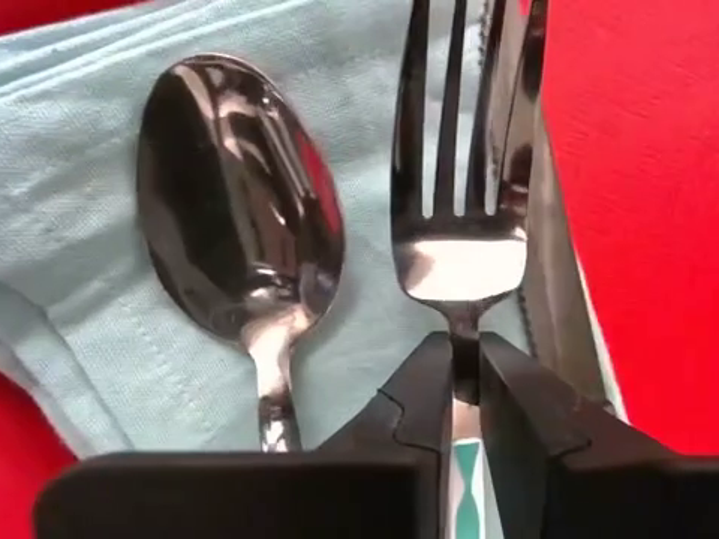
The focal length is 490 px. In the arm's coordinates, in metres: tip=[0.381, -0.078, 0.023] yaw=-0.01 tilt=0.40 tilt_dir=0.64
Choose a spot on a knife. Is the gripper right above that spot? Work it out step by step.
Knife: pixel (544, 306)
Where the gripper would land: (444, 342)
Offset right in the image ≈ 0.025 m
Offset up in the image ≈ 0.009 m
Image right, in the arm's axes = (cos(yaw), sin(yaw)) = (cos(-0.01), sin(-0.01)) = (1.000, -0.010)
Image up, in the arm's axes = (-sin(yaw), cos(yaw)) = (0.010, 1.000)
Move = offset right * image right + offset up * image up = 0.025 * (1.000, -0.010) + 0.009 * (0.010, 1.000) = (0.025, 0.009) m
New position = tip + move = (0.381, -0.078) + (0.025, 0.009) = (0.406, -0.069) m
Length of the move = sqrt(0.025^2 + 0.009^2) = 0.027 m
Lined up (within 0.02 m)? 0.027 >= 0.02, so no
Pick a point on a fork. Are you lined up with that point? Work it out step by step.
Fork: pixel (462, 267)
Where the gripper would land: (444, 342)
Offset right in the image ≈ -0.003 m
Offset up in the image ≈ 0.021 m
Image right, in the arm's axes = (cos(yaw), sin(yaw)) = (cos(-0.01), sin(-0.01)) = (1.000, -0.010)
Image up, in the arm's axes = (-sin(yaw), cos(yaw)) = (0.010, 1.000)
Move = offset right * image right + offset up * image up = -0.003 * (1.000, -0.010) + 0.021 * (0.010, 1.000) = (-0.003, 0.021) m
New position = tip + move = (0.381, -0.078) + (-0.003, 0.021) = (0.378, -0.057) m
Length of the move = sqrt((-0.003)^2 + 0.021^2) = 0.021 m
Lined up (within 0.02 m)? 0.021 >= 0.02, so no
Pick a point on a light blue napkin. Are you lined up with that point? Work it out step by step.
Light blue napkin: pixel (63, 225)
Where the gripper would land: (444, 342)
Offset right in the image ≈ -0.080 m
Offset up in the image ≈ 0.030 m
Image right, in the arm's axes = (cos(yaw), sin(yaw)) = (cos(-0.01), sin(-0.01)) = (1.000, -0.010)
Image up, in the arm's axes = (-sin(yaw), cos(yaw)) = (0.010, 1.000)
Move = offset right * image right + offset up * image up = -0.080 * (1.000, -0.010) + 0.030 * (0.010, 1.000) = (-0.080, 0.031) m
New position = tip + move = (0.381, -0.078) + (-0.080, 0.031) = (0.301, -0.047) m
Length of the move = sqrt((-0.080)^2 + 0.031^2) = 0.086 m
Lined up (within 0.02 m)? 0.086 >= 0.02, so no
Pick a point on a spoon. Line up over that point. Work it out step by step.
Spoon: pixel (241, 195)
Where the gripper would land: (444, 342)
Offset right in the image ≈ -0.046 m
Offset up in the image ≈ 0.037 m
Image right, in the arm's axes = (cos(yaw), sin(yaw)) = (cos(-0.01), sin(-0.01)) = (1.000, -0.010)
Image up, in the arm's axes = (-sin(yaw), cos(yaw)) = (0.010, 1.000)
Move = offset right * image right + offset up * image up = -0.046 * (1.000, -0.010) + 0.037 * (0.010, 1.000) = (-0.046, 0.037) m
New position = tip + move = (0.381, -0.078) + (-0.046, 0.037) = (0.335, -0.041) m
Length of the move = sqrt((-0.046)^2 + 0.037^2) = 0.059 m
Already lined up (within 0.02 m)? 0.059 >= 0.02, so no
